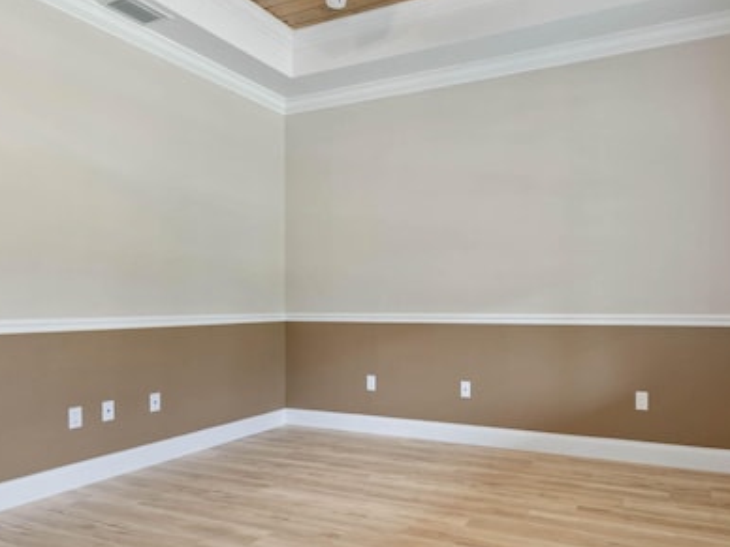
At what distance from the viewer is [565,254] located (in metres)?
3.42

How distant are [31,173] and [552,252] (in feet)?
9.77

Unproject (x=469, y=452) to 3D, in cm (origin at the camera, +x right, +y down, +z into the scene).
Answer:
(71, 120, 348)

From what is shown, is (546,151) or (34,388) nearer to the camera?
(34,388)

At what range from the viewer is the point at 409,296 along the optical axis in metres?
4.01

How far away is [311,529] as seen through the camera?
2.39 metres

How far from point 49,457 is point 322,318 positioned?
201 cm

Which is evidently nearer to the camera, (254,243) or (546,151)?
(546,151)

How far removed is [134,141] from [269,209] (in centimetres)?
120

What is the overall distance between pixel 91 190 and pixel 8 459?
1.46 metres

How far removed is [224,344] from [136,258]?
902 millimetres

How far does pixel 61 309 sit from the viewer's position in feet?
10.2

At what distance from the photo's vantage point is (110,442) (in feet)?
10.7

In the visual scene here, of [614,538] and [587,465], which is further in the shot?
[587,465]

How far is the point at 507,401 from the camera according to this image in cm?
356

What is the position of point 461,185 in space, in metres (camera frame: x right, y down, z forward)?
(0.70, -0.62, 3.83)

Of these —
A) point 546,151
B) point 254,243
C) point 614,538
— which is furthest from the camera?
point 254,243

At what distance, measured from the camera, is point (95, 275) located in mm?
3254

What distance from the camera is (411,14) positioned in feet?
11.9

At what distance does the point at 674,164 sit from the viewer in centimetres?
312

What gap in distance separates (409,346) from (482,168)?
1.39 metres

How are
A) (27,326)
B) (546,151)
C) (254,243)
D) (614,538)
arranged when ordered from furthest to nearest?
(254,243) > (546,151) > (27,326) > (614,538)

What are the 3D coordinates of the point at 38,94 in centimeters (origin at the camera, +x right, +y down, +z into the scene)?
(-165, -90, 304)
